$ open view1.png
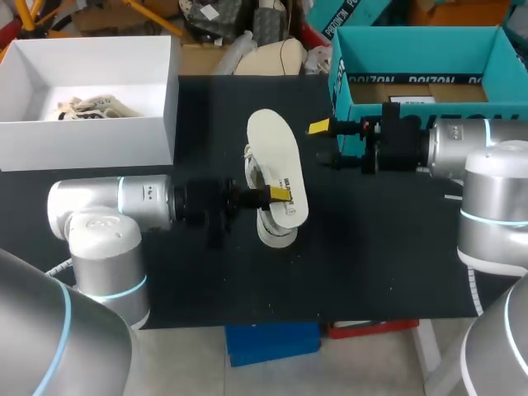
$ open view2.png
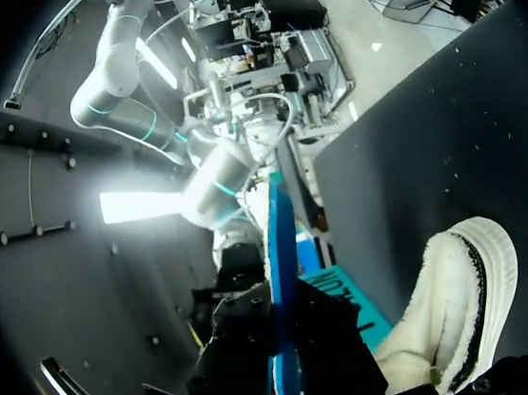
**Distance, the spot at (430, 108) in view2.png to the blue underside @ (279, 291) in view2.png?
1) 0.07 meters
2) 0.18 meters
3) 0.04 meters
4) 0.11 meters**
2)

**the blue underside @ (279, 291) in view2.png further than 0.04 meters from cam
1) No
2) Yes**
2)

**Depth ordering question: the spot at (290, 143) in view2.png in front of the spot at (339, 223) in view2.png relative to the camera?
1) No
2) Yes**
1)

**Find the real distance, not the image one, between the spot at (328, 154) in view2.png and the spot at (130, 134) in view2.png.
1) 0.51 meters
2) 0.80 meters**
1)

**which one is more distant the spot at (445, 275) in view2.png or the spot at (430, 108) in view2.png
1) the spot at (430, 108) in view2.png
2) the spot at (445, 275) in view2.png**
1)

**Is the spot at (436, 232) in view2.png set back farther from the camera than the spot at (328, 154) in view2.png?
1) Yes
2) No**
2)

